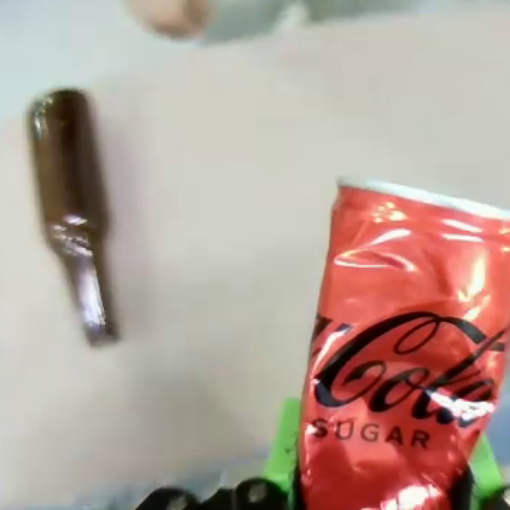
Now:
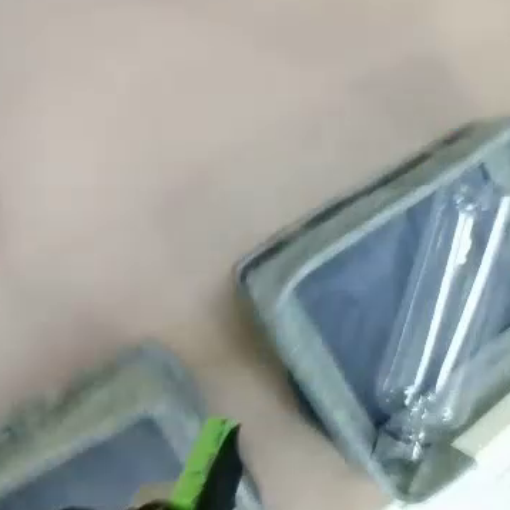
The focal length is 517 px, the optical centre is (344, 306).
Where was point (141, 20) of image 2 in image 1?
[320, 141]
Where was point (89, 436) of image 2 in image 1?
out of view
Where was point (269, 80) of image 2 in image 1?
hidden
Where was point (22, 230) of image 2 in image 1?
[175, 318]
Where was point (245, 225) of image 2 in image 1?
hidden
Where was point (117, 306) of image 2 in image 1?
[255, 412]
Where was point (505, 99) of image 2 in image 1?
out of view
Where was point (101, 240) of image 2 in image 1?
[252, 346]
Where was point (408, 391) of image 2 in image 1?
out of view
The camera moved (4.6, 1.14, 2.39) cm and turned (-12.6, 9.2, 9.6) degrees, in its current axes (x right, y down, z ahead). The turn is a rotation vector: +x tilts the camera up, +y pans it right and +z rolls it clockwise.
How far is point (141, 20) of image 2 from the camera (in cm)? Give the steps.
Same point in image 1: (320, 141)
Lens distortion: too large to triangulate
Depth ≈ 33.7 cm
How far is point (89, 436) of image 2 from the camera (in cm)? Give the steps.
Same point in image 1: out of view, so can't triangulate
Depth ≈ 25.4 cm
